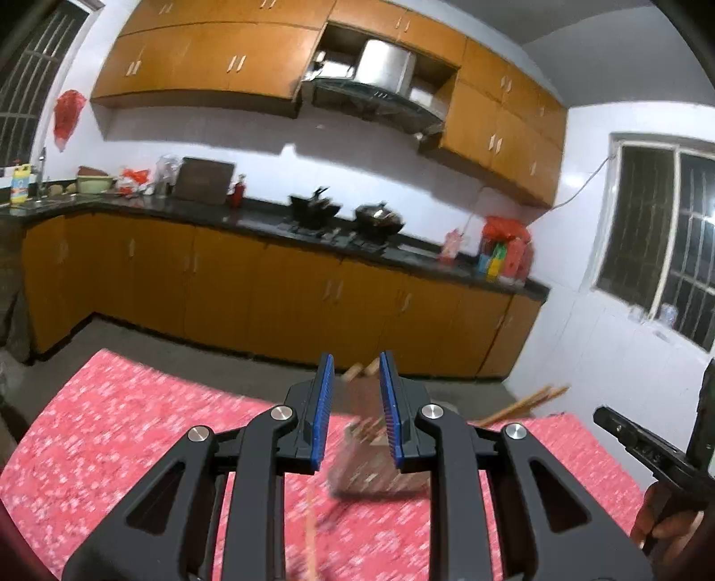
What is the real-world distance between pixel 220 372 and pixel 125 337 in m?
0.68

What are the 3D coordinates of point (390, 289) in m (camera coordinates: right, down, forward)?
(0.184, -0.002, 1.492)

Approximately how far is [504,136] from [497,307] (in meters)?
1.20

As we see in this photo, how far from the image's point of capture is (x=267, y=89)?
1181mm

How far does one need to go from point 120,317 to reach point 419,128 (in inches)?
89.73

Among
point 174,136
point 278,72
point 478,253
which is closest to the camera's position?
point 278,72

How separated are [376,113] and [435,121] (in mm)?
383

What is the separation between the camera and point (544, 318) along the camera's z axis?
5.679ft

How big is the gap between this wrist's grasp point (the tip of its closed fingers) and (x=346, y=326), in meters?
1.40

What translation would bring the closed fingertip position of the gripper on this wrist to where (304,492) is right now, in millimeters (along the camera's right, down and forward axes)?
(-68, 233, 158)

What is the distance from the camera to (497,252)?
2013mm

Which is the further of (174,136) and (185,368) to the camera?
(174,136)

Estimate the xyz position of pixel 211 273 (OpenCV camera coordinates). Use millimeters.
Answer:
(-743, -85, 1278)

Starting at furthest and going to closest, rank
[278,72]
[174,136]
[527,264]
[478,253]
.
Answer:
1. [478,253]
2. [527,264]
3. [174,136]
4. [278,72]

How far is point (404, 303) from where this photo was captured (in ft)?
5.04

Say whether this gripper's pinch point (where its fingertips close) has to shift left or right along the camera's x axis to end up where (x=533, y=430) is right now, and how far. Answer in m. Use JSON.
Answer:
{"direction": "right", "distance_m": 0.443}

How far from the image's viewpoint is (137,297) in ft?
4.02

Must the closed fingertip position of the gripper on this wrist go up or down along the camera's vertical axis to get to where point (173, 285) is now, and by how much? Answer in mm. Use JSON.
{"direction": "up", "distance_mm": 58}

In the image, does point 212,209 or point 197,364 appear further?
point 212,209

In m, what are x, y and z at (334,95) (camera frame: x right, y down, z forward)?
(-0.129, -1.146, 1.327)

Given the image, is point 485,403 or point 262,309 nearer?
point 262,309

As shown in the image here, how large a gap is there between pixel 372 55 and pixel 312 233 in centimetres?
121.5

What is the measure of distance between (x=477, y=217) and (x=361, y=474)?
2193 mm

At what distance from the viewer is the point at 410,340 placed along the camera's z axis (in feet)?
5.35

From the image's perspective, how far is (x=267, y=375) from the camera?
1426mm

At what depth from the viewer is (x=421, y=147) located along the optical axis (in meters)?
1.76

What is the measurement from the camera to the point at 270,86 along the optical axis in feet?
3.86
